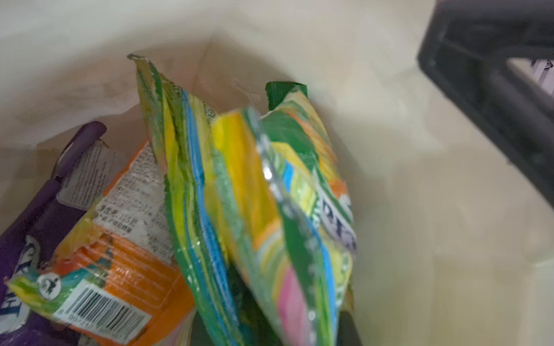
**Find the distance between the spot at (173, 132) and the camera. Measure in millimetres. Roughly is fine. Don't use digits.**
One hundred forty-two millimetres

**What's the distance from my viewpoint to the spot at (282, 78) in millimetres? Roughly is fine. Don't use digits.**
One hundred seventy-two millimetres

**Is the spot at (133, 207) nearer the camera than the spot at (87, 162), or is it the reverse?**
The spot at (133, 207)

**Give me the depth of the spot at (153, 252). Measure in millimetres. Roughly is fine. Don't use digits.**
One hundred seventy-eight millimetres

